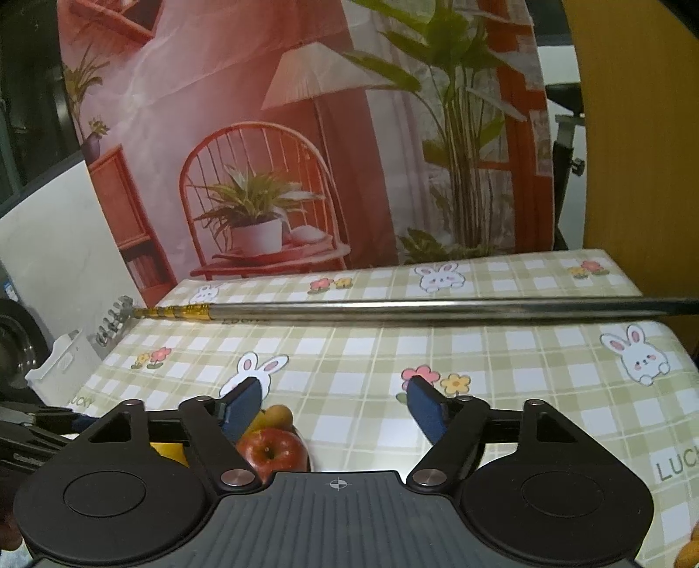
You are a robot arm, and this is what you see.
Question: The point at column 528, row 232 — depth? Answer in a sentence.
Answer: The point at column 528, row 232 has a depth from the camera of 63.8 cm.

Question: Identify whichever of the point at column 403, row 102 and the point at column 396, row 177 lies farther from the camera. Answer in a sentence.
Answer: Between the point at column 403, row 102 and the point at column 396, row 177, the more distant from the lens is the point at column 396, row 177.

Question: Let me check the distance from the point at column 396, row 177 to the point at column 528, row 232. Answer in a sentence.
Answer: In the real scene, the point at column 396, row 177 and the point at column 528, row 232 are separated by 32.5 cm, point to point.

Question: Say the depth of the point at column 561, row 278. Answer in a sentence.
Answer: Measured from the camera, the point at column 561, row 278 is 41.0 cm away.

